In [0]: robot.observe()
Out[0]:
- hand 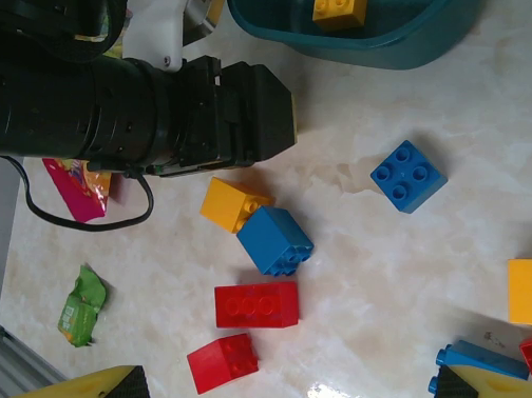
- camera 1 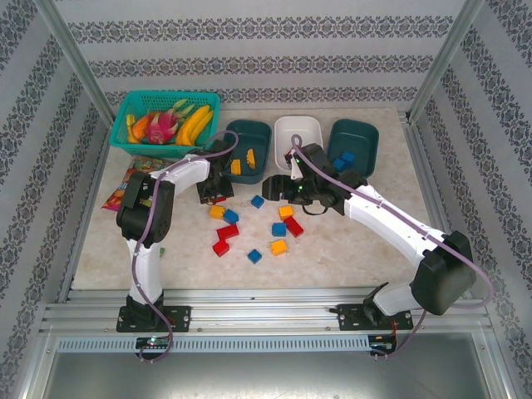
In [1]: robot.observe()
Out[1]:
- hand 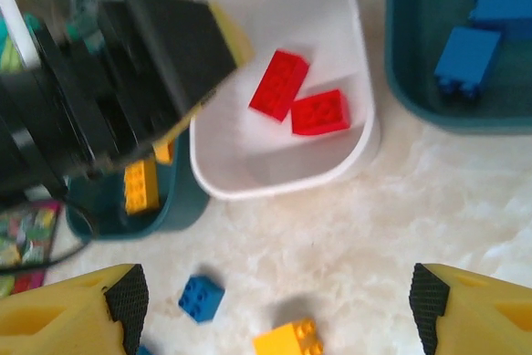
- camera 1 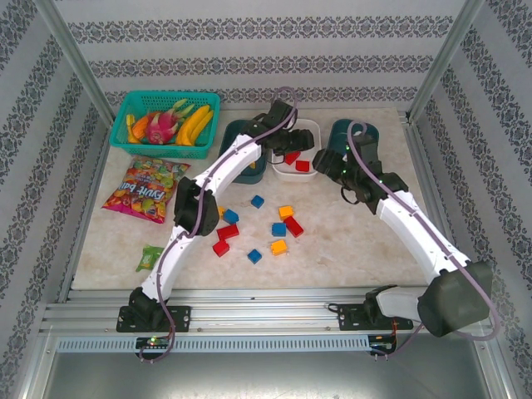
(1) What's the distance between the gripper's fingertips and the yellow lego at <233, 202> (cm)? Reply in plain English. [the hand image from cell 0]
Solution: 22.5 cm.
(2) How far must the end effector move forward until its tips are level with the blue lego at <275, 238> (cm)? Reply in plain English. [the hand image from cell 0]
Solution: 18.5 cm from the fingertips.
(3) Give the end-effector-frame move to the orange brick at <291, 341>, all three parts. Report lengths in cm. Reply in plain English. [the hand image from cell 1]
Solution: 1.0 cm to the right, 17.4 cm down and 10.7 cm forward to get there.
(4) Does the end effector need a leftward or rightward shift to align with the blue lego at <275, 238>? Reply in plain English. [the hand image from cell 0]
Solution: Going by the photo, left.
